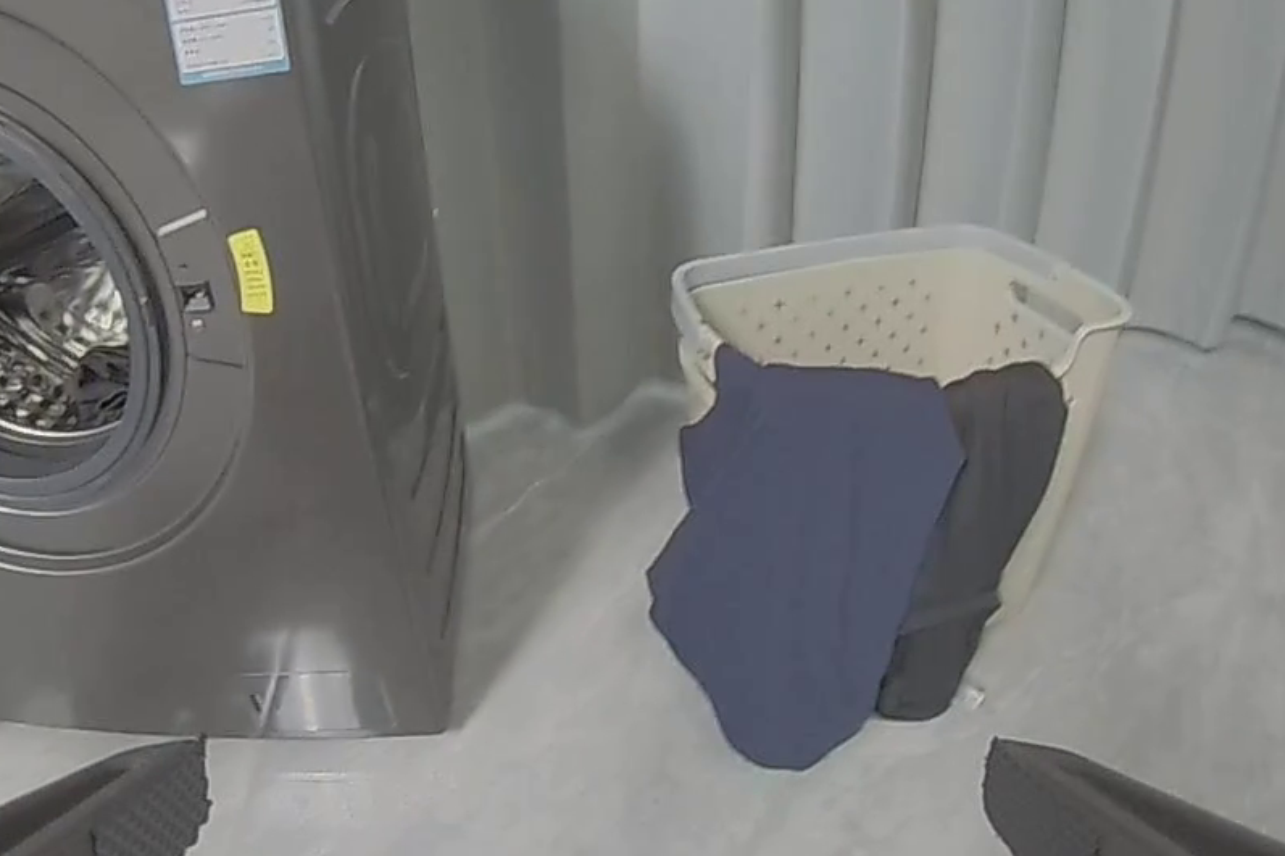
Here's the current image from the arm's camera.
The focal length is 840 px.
### Does the black garment located at x=1008, y=411 appear to the left or to the right of the dark blue garment located at x=815, y=473 in the frame?
right

### Toward which side of the image, left or right, must the grey washing machine located at x=18, y=50 move to be horizontally centred?
right

### In the robot's view, is the dark blue garment located at x=815, y=473 wider than 9 cm?
Yes.

### To reach the grey washing machine located at x=18, y=50, which way would the cream laundry basket located at x=911, y=300 need to slide across the image, right or left?
left

### Camera-relative depth: does the grey washing machine located at x=18, y=50 move closer or farther to get to the cream laundry basket located at x=911, y=300?
farther

